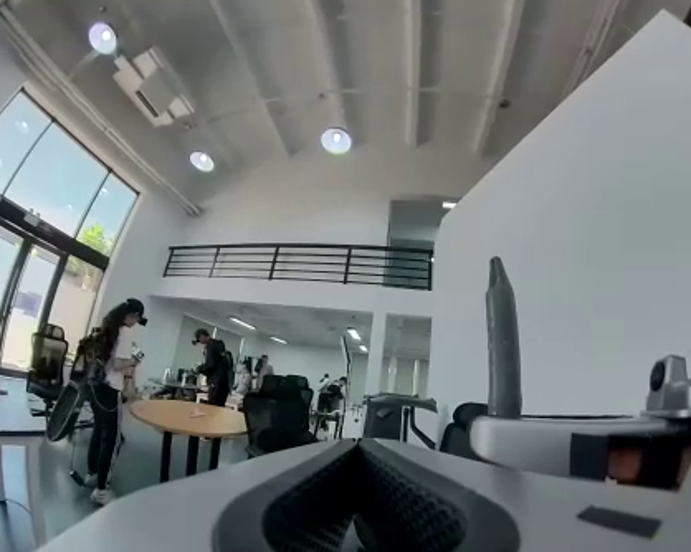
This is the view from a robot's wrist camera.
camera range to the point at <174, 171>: 5.81 meters
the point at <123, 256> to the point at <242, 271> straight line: 2.88 meters
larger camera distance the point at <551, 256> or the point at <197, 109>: the point at <197, 109>
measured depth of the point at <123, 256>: 4.75 meters
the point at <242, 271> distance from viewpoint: 5.44 meters
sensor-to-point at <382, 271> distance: 4.88 meters
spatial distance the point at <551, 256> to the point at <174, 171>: 7.73 meters
